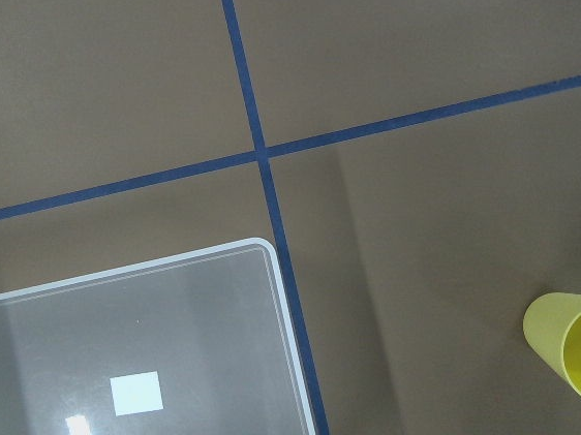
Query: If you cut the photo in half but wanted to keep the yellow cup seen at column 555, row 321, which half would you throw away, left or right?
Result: left
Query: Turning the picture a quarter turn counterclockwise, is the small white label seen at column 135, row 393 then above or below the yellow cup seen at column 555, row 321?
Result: below
